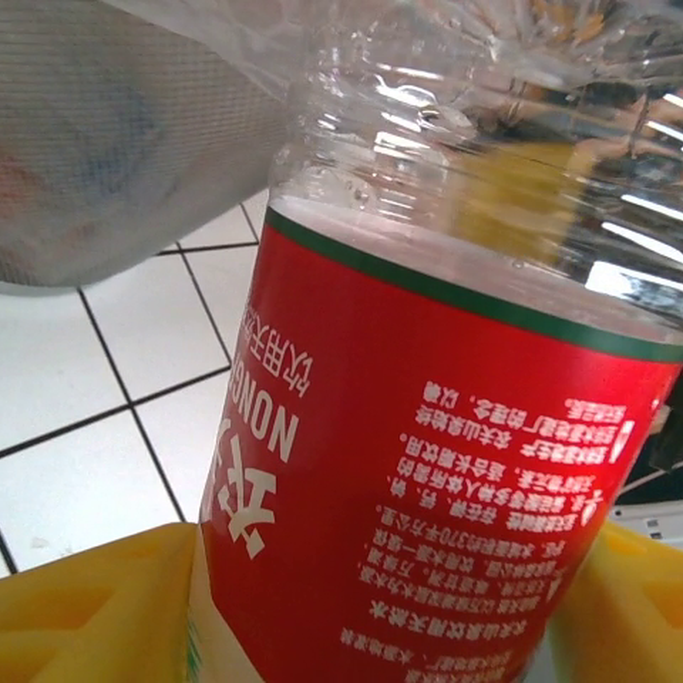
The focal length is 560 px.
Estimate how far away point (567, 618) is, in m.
0.079
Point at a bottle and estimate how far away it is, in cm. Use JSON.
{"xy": [517, 188], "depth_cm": 5.7}
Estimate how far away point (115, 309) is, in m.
0.376
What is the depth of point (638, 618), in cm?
6.3
